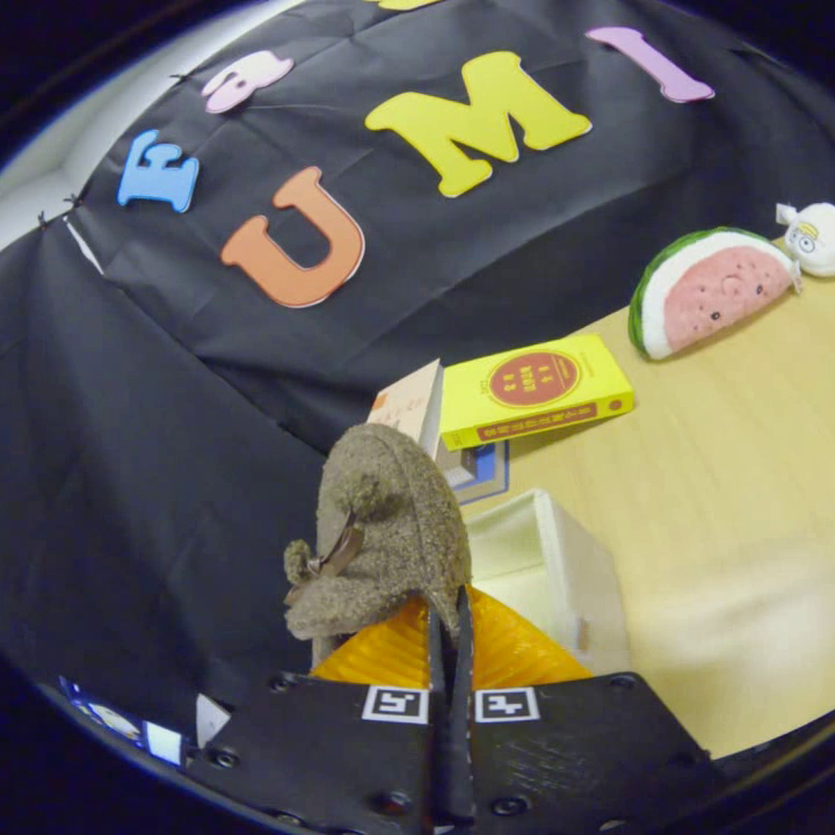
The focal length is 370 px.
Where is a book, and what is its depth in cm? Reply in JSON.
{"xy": [537, 387], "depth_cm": 51.2}
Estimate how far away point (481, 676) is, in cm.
7.9
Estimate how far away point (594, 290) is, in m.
0.723
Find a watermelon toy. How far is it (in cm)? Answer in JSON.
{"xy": [710, 289], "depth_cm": 39.9}
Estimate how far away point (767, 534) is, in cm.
24.5
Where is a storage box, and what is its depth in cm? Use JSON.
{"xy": [565, 568], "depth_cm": 22.2}
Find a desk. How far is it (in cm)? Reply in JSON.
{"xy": [756, 522], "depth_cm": 26.1}
